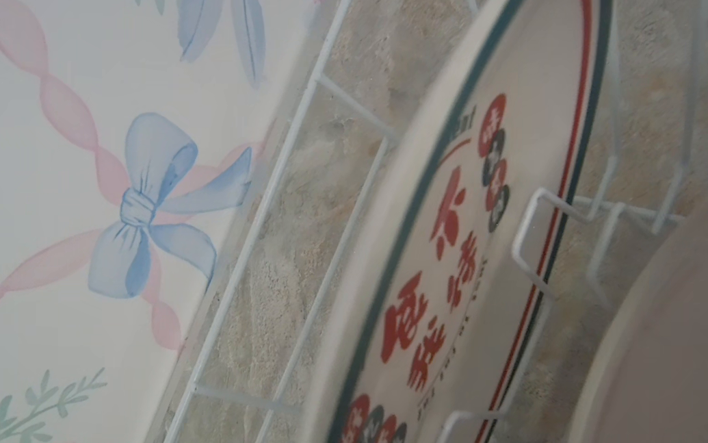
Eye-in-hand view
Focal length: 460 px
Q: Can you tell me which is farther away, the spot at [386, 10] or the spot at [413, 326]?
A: the spot at [386, 10]
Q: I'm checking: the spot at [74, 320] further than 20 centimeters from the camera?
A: yes
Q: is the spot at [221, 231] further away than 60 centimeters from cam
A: no
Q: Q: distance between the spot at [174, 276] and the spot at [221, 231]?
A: 5.7 centimeters
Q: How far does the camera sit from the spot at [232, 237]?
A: 40.0 centimeters
